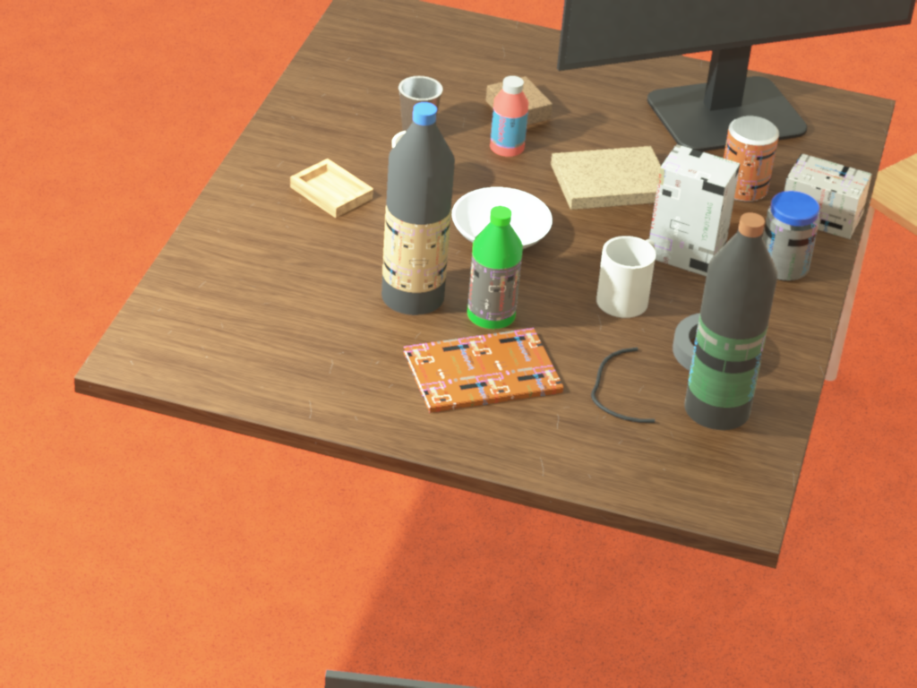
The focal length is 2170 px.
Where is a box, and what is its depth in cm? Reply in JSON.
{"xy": [692, 208], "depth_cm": 305.1}
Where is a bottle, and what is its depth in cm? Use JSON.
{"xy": [732, 329], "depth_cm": 274.6}
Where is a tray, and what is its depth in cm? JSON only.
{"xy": [331, 188], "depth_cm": 321.1}
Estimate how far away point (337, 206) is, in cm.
315.2
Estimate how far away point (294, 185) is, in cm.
320.4
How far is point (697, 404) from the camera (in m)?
2.85
